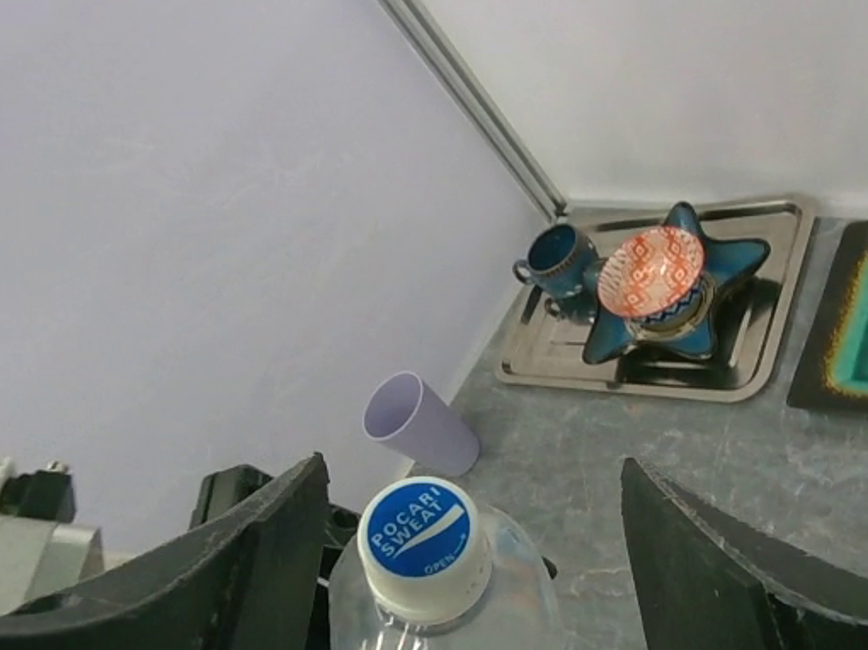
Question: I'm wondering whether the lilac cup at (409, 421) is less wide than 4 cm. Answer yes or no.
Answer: No.

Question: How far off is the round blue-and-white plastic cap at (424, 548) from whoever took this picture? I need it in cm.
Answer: I'd say 15.1 cm.

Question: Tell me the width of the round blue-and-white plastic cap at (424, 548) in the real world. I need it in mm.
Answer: Close to 28 mm.

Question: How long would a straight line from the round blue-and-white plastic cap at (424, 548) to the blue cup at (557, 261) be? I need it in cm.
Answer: Best guess: 73.0 cm.

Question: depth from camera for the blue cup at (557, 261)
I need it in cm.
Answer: 84.8 cm.

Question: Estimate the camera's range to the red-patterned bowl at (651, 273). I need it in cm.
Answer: I'd estimate 74.4 cm.

